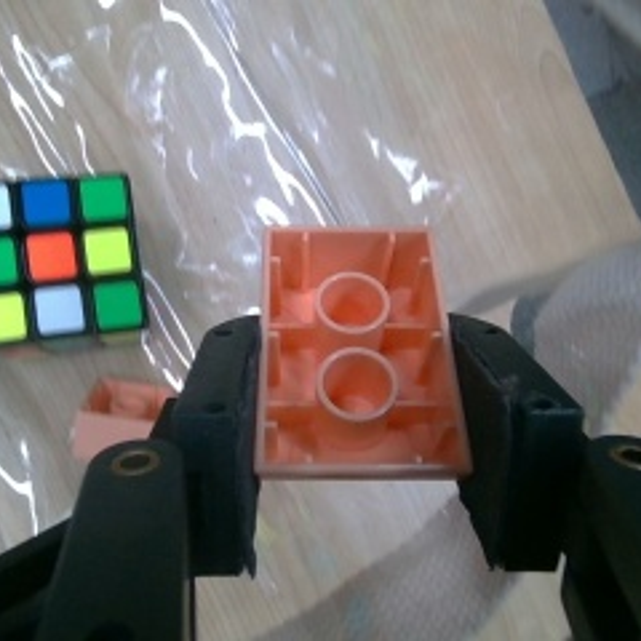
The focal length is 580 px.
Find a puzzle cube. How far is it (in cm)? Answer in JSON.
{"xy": [52, 260], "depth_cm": 19.1}
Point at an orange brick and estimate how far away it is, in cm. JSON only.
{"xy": [353, 356], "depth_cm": 9.2}
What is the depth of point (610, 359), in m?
0.113
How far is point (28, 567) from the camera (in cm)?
6.2
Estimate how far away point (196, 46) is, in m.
0.273
